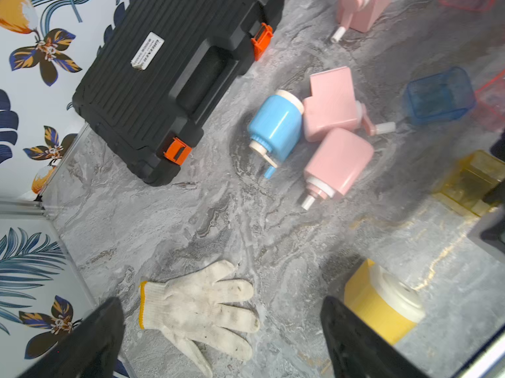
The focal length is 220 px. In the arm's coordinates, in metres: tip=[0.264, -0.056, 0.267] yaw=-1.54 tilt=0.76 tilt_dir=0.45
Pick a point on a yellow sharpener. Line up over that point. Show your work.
Yellow sharpener: pixel (384, 302)
Going straight down, the gripper lands at: (286, 258)
Gap right in the image ≈ 0.098 m
Gap up in the image ≈ -0.030 m
Image right, in the arm's axes = (cos(yaw), sin(yaw)) = (cos(-1.54), sin(-1.54)) = (0.031, -1.000)
Image up, in the arm's axes = (-sin(yaw), cos(yaw)) = (1.000, 0.031)
Move = gap right · image right + gap up · image up = 0.098 · (0.031, -1.000) + (-0.030) · (1.000, 0.031) = (-0.027, -0.099) m
Target = tip + move = (0.264, -0.056) + (-0.027, -0.099) = (0.237, -0.155) m
Distance to move = √((-0.027)² + (-0.099)²) = 0.103 m
Lined up already (within 0.02 m)? 0.103 ≥ 0.02, so no
